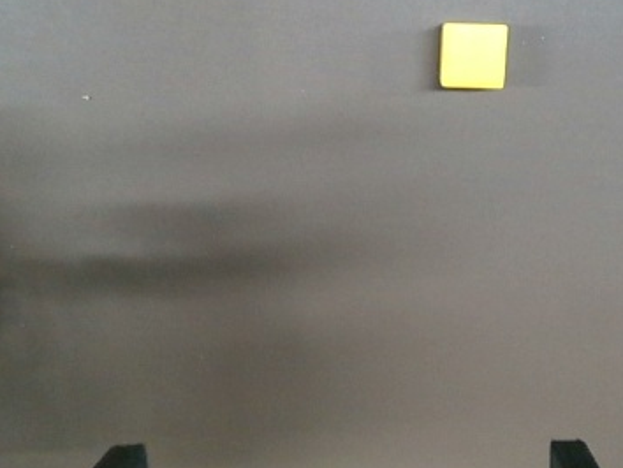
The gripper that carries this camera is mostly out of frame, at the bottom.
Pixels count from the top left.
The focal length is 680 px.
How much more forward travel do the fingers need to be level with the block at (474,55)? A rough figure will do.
39 cm
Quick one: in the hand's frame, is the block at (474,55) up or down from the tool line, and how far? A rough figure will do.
13 cm up
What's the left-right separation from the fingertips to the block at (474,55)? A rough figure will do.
8 cm right
